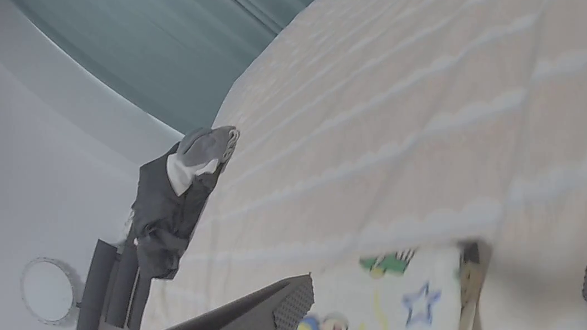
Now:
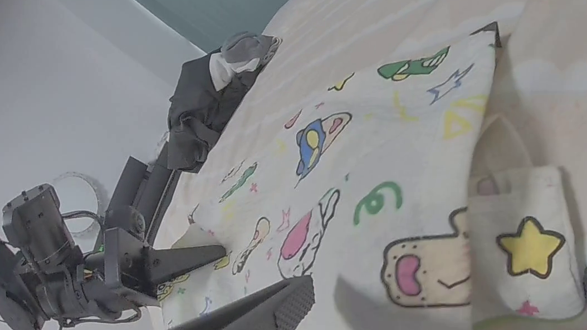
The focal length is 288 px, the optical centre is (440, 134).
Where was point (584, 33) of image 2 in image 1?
[567, 288]
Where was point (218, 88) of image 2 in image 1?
[179, 193]
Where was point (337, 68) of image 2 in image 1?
[302, 221]
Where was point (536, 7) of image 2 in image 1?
[512, 230]
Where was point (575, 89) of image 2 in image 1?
out of view
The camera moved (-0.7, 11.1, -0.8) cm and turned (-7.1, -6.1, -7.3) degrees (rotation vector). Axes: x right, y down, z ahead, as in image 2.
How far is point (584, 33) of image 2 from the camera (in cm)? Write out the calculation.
Match in image 1: (567, 288)
Lens distortion: too large to triangulate
Depth ≈ 12.5 cm
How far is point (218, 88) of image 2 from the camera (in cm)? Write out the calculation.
Match in image 1: (179, 193)
Lens distortion: too large to triangulate
Depth ≈ 62.2 cm
